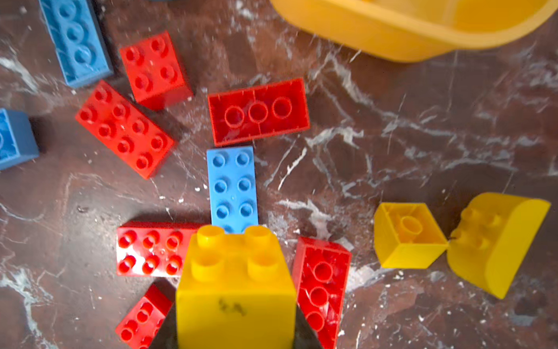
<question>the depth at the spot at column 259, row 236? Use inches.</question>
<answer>Its depth is about 3.5 inches.</answer>
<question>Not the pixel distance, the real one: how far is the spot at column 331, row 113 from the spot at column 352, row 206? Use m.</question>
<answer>About 0.067 meters.</answer>
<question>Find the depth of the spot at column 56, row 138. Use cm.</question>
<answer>Roughly 17.5 centimeters from the viewpoint.</answer>
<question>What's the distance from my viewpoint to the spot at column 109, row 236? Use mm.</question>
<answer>The camera is 186 millimeters from the spot at column 109, row 236.</answer>
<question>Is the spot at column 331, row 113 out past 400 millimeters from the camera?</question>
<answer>No.</answer>
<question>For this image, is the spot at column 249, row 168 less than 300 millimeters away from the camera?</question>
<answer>Yes.</answer>
